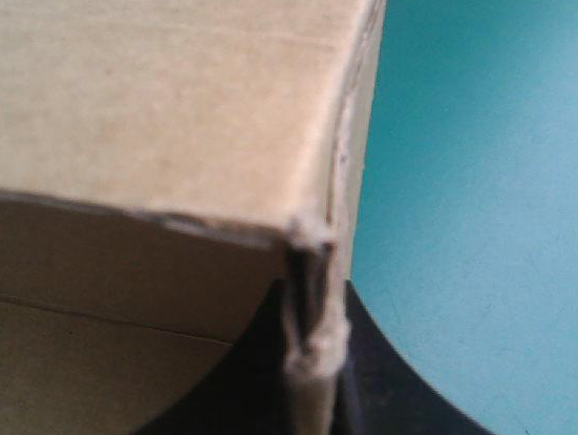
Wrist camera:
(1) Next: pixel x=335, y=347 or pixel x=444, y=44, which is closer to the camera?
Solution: That would be pixel x=335, y=347.
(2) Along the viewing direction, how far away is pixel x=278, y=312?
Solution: Looks like 10.2 centimetres.
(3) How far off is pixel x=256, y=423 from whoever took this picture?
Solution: It's about 6.8 centimetres away.
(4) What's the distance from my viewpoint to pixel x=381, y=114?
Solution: Its depth is about 31.9 centimetres.
